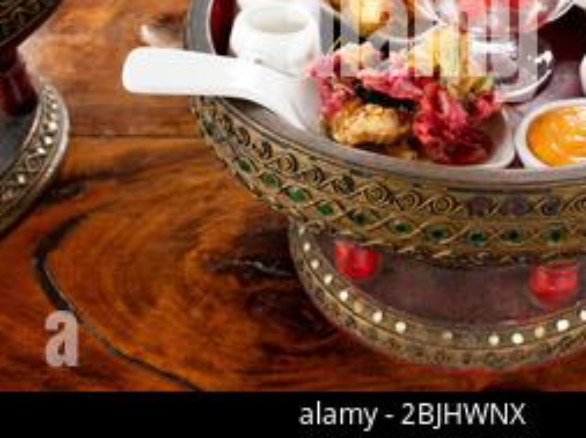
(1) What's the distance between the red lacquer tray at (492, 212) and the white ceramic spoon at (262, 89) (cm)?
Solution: about 14.1 cm
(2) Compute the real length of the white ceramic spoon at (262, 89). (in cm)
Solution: about 20.6 cm
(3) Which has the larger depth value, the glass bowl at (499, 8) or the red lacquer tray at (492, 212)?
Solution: the glass bowl
